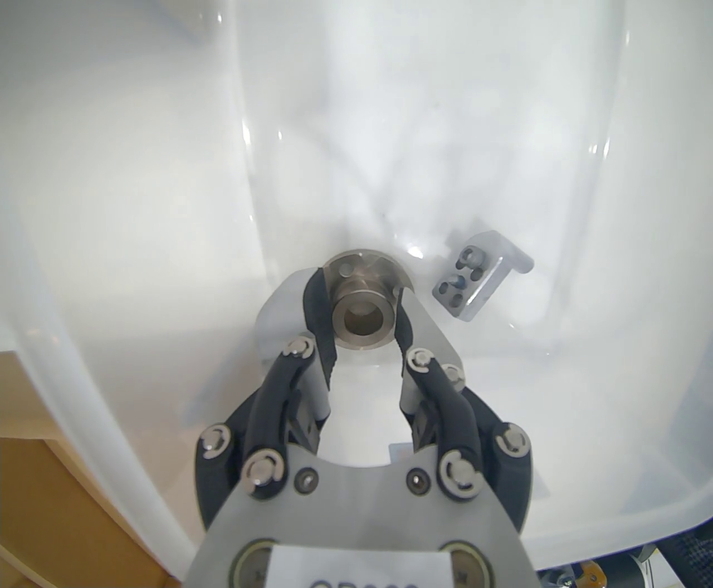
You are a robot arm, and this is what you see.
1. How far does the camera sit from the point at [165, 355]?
15.5 cm
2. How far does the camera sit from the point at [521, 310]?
15.7 cm
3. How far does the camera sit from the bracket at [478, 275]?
12.9 cm
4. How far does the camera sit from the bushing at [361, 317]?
13.4 cm
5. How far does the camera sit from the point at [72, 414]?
17.3 cm
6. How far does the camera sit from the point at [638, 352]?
17.2 cm
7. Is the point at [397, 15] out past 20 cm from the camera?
no
